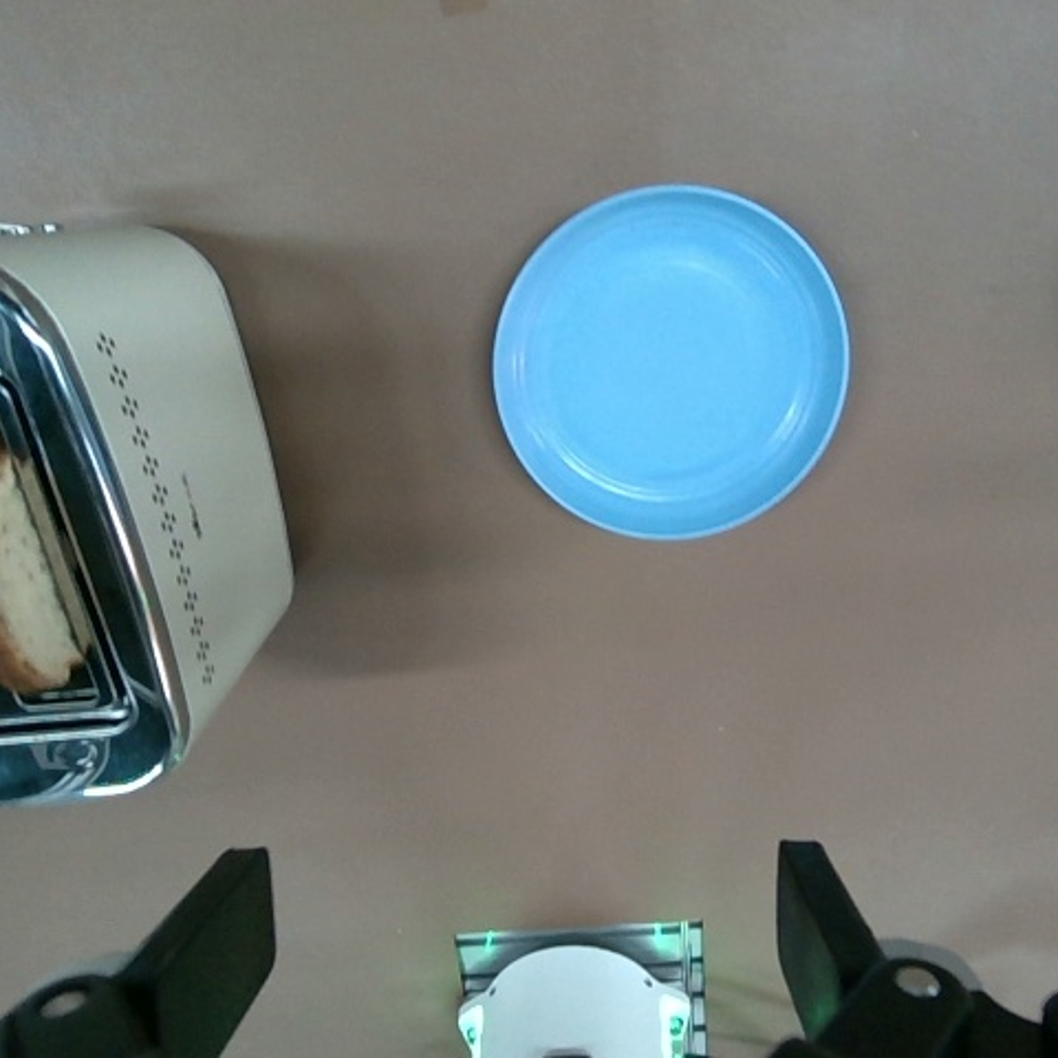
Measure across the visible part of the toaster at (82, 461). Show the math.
Actual span ≈ 26.1 cm
Opposite edges: (82, 230), (82, 796)
Span in the image = 796 − 230 = 566 px
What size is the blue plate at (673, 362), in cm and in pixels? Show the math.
Actual span ≈ 19.8 cm
Opposite edges: (494, 362), (847, 362)
Span in the image = 847 − 494 = 353 px
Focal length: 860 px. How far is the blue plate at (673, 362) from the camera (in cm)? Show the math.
Distance = focal length × actual span ÷ span in the image = 860 × 19.8 ÷ 353 = 48.2 cm
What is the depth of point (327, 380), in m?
0.503
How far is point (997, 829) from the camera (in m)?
0.632
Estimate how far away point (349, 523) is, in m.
0.537
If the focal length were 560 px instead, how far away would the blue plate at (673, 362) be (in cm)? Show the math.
Distance = focal length × actual span ÷ span in the image = 560 × 19.8 ÷ 353 = 31.4 cm
